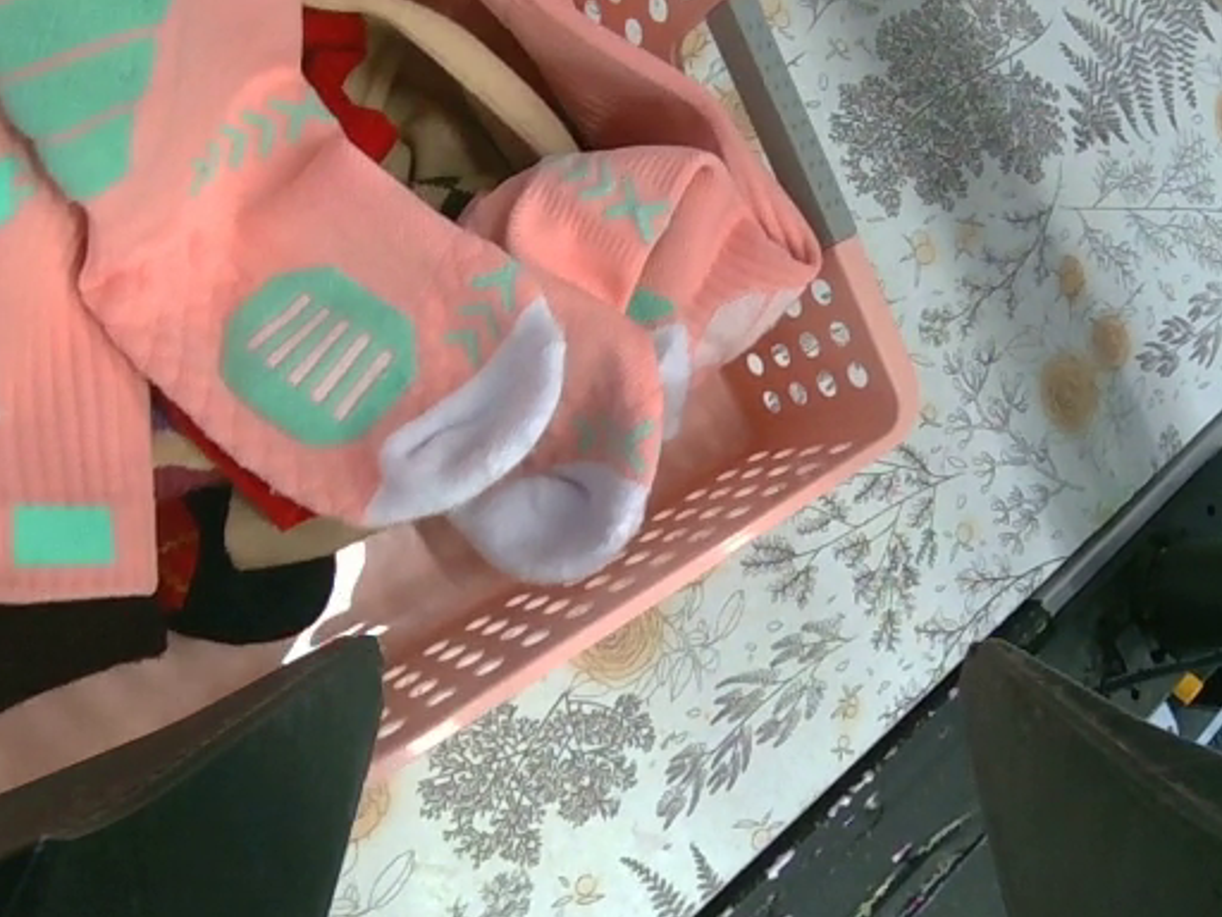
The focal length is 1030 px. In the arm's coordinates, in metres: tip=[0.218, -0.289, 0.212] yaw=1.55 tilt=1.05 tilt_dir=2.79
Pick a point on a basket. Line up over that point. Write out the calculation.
Basket: at (805, 409)
Going straight down, the gripper lands at: (360, 636)
Gap right in the picture ~ 0.140 m
Gap up in the picture ~ 0.079 m
Picture right, in the arm's axes = (cos(yaw), sin(yaw)) = (cos(1.55), sin(1.55)) = (0.021, 1.000)
Picture up, in the arm's axes = (-sin(yaw), cos(yaw)) = (-1.000, 0.021)
Move = gap right * picture right + gap up * picture up = 0.140 * (0.021, 1.000) + 0.079 * (-1.000, 0.021) = (-0.076, 0.142) m
New position = tip + move = (0.218, -0.289) + (-0.076, 0.142) = (0.142, -0.147) m
Length of the move = sqrt((-0.076)**2 + 0.142**2) = 0.161 m
Lined up already (within 0.02 m)? 0.161 >= 0.02, so no
